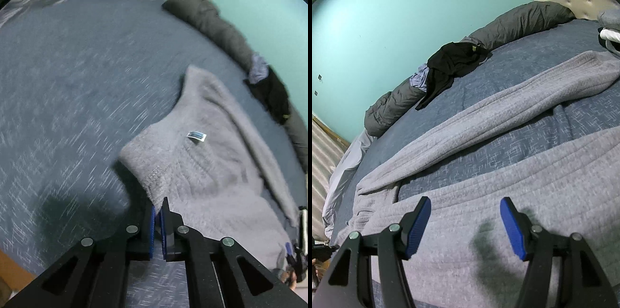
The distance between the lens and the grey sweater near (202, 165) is 216 mm.
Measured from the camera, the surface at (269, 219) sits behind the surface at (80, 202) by 132 mm.
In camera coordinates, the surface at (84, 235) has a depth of 131 mm.
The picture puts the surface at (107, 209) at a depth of 154 mm.
